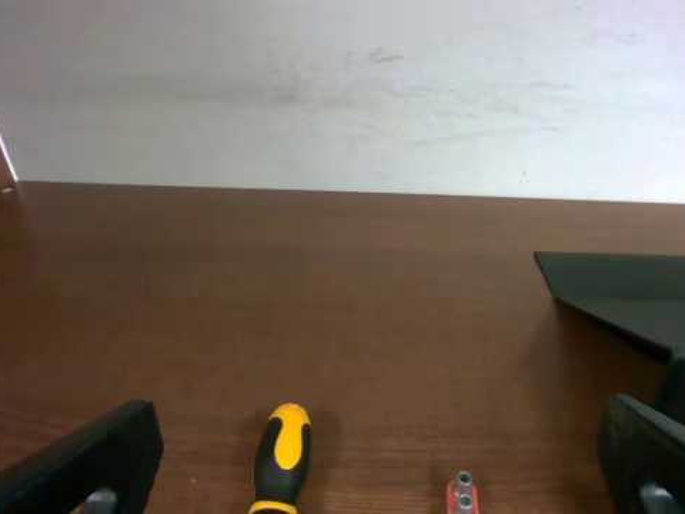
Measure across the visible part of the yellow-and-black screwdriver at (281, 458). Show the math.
Actual size ~ 2.8 cm
Edges: (257, 456), (309, 462)
Apparent size = sqrt((309 - 257)**2 + (462 - 456)**2) = 52 px
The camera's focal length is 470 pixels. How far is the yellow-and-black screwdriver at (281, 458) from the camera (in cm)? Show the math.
Distance = focal length * actual size / apparent size = 470 * 2.8 / 52 = 25.3 cm
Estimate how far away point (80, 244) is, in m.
0.498
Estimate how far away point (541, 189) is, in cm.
61.5
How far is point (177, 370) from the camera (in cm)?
34.0
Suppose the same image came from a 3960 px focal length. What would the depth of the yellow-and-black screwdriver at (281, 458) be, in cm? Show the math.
Distance = focal length * actual size / apparent size = 3960 * 2.8 / 52 = 213.2 cm
